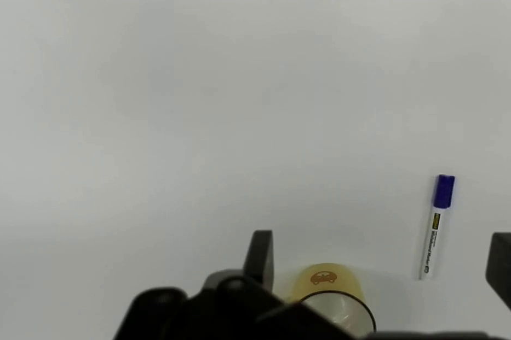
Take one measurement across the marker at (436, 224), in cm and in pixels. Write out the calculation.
Actual size ~ 12.6 cm
Opposite edges: (426, 277), (447, 175)
Apparent size = sqrt((447 - 426)**2 + (277 - 175)**2) = 104 px
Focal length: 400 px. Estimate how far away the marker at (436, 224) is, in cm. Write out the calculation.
Distance = focal length * actual size / apparent size = 400 * 12.6 / 104 = 48.5 cm
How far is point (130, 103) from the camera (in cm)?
44.5
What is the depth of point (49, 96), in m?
0.443
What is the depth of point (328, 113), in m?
0.448
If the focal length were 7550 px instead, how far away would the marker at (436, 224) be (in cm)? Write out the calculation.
Distance = focal length * actual size / apparent size = 7550 * 12.6 / 104 = 914.7 cm
